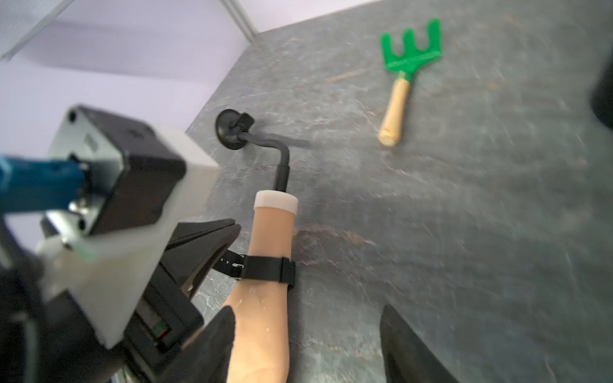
which is nearer, pixel <503, 236> or pixel <326, 333>
Tell me briefly.

Pretty sure it's pixel <503, 236>.

Pixel <355, 158> is less than 18 inches from camera, true?

yep

Depth reading at the watch @ <265, 269>? Tell me briefly.

Estimated at 8.6 inches.

Compute the norm of the vector from pixel <554, 337> to the watch @ <265, 269>. Tell me briefly.

Somewhere around 8.1 inches.

